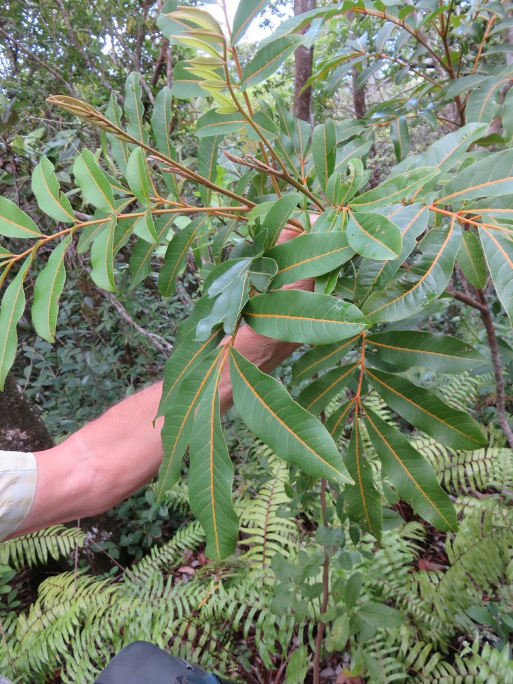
how long the green leaflet at (212, 477) is (inches)? Return JSON. Answer: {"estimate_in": 6.8}
For the shaded leaf at (283, 421), is its width over 3.6 inches? Return JSON. Answer: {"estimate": false}
Please work out how wide the green leaflet at (212, 477) is. Give it in inches. Return JSON. Answer: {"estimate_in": 1.6}
how long is the shaded leaf at (283, 421)
Give it in inches. Return JSON. Answer: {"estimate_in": 6.2}
Between the shaded leaf at (283, 421) and the green leaflet at (212, 477), what's the distance (inches)? Return JSON. Answer: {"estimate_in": 3.5}
Along the viewing direction, how far away is the green leaflet at (212, 477) (inches)? Return JSON. Answer: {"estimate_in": 19.8}
